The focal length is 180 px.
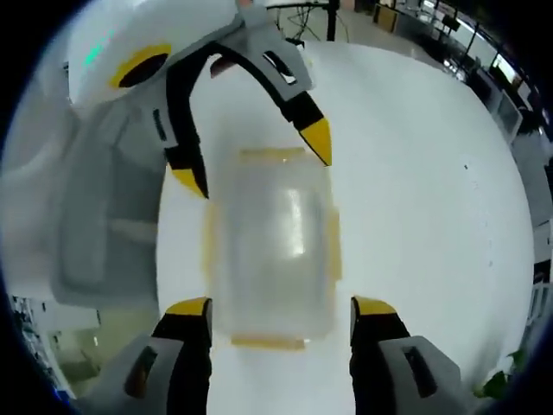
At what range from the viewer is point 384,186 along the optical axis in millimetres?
226

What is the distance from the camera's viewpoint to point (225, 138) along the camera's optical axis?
0.27m

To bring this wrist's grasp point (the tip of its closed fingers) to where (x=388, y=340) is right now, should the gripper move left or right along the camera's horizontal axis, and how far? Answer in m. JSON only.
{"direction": "right", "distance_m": 0.036}

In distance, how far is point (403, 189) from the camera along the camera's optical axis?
22.2 centimetres

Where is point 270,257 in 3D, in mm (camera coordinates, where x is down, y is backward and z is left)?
(53, -213, 11)

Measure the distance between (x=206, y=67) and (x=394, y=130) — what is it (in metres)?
0.51

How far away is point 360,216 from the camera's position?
0.712ft

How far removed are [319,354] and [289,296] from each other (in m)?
0.09

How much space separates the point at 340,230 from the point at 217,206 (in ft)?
0.54

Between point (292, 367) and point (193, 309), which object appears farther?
point (292, 367)

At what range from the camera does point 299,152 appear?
0.820 feet

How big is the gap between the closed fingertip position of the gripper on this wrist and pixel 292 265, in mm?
80

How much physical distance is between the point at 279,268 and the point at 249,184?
4.57 inches

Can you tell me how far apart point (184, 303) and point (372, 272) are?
0.20m

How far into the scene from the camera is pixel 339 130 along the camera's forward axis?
25.8 centimetres

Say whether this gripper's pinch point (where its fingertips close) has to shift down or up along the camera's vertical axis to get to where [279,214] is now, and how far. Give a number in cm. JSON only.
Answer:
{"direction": "up", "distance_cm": 5.3}

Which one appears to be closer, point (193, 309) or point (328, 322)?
point (193, 309)

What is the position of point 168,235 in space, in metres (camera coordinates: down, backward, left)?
(0.034, -0.232, 0.161)

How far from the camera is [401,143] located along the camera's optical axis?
24.4 centimetres

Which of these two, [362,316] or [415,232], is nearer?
[362,316]

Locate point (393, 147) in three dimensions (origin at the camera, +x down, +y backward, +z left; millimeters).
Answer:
(-106, -243, -187)

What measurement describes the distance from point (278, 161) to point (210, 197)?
0.354 ft

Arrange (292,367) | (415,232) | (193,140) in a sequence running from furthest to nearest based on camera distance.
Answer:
(415,232), (292,367), (193,140)

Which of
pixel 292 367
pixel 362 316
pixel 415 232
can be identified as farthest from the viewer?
pixel 415 232

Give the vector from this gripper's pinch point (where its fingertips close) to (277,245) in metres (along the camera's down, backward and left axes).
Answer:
(-0.016, -0.088, 0.013)

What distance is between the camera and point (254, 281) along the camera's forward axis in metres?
0.21

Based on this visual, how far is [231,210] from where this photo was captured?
23.4 centimetres
